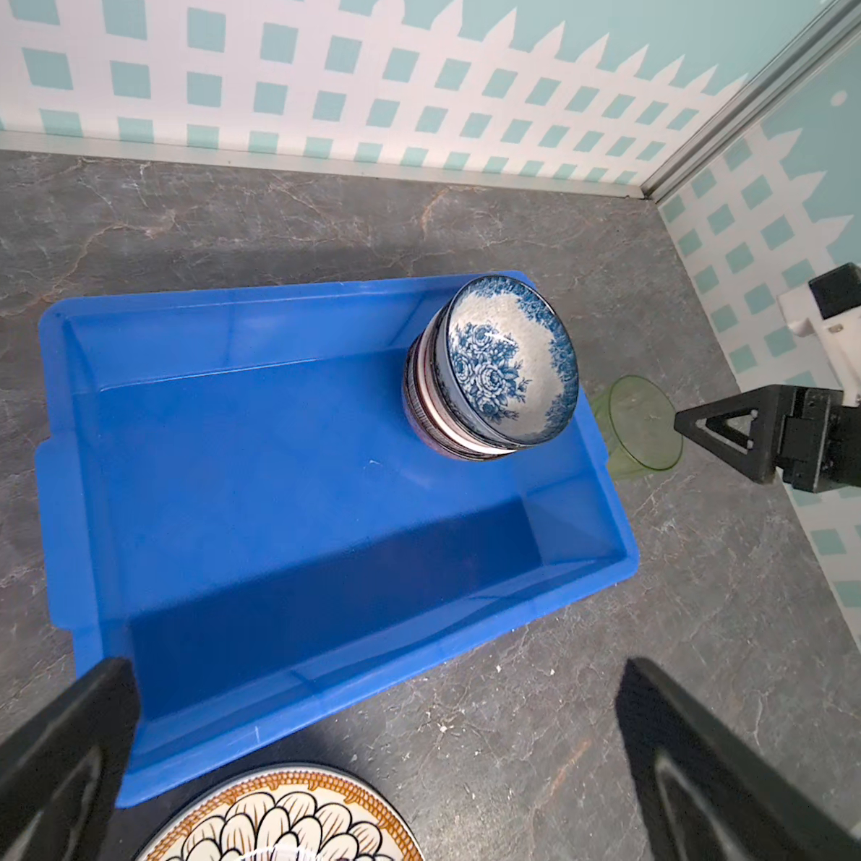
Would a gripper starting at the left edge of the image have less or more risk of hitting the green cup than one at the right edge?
less
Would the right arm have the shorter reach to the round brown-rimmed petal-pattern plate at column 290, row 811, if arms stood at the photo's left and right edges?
no
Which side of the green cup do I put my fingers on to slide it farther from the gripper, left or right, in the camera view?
left
